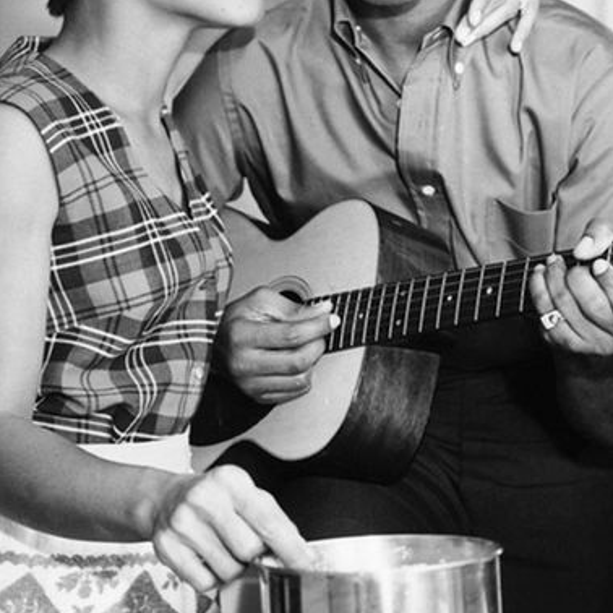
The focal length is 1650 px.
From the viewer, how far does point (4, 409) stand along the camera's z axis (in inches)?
61.2

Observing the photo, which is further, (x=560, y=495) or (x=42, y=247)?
(x=560, y=495)

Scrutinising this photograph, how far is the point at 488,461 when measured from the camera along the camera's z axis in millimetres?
2425

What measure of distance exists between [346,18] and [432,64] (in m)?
0.16

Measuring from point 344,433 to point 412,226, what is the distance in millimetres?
325

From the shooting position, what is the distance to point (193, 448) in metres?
2.55

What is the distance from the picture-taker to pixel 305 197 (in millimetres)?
2579

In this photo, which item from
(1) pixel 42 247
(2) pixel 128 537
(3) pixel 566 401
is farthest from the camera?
(3) pixel 566 401

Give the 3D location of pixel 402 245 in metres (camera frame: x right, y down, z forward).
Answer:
(0.14, -0.09, 2.42)

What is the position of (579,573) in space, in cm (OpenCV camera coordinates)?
(39, 38, 240)

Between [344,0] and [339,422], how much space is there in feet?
2.13

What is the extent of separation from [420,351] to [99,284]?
769 mm

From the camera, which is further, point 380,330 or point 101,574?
point 380,330

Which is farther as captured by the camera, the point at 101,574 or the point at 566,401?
the point at 566,401

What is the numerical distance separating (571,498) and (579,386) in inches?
8.6

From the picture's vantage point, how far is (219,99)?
254 centimetres

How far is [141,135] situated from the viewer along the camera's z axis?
1.91 meters

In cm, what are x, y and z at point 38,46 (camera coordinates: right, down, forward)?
(-32, -31, 194)

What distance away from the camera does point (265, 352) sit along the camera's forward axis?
238 centimetres

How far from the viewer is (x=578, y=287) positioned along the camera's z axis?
80.5 inches

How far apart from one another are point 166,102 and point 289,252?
0.58 meters

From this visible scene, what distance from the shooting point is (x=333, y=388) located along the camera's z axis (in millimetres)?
2418

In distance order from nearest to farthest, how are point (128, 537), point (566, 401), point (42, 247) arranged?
1. point (128, 537)
2. point (42, 247)
3. point (566, 401)
